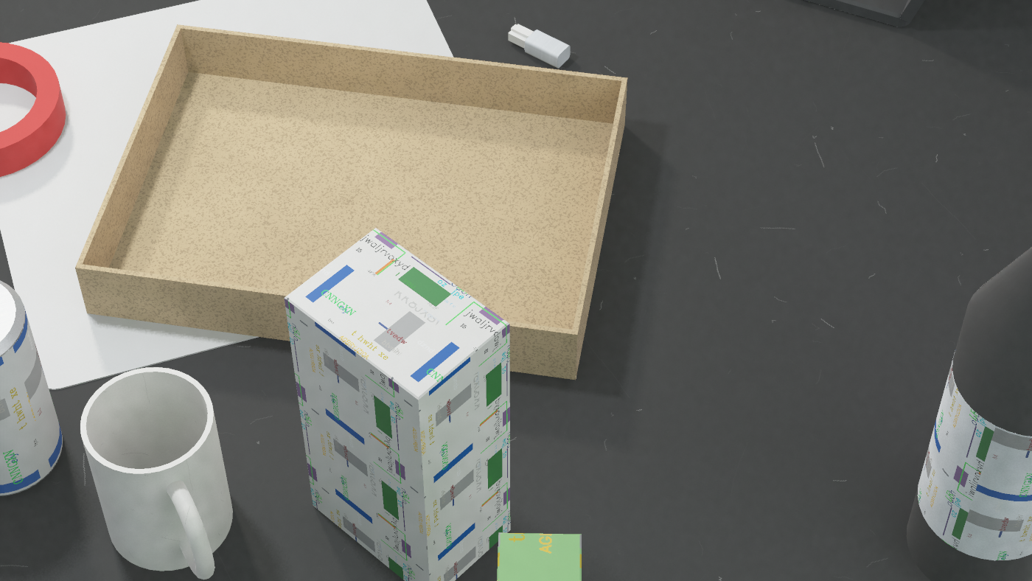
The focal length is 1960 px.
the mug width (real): 3 inches
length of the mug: 4 inches
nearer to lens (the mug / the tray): the mug
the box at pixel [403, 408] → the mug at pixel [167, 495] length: 6 inches
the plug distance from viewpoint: 52 inches
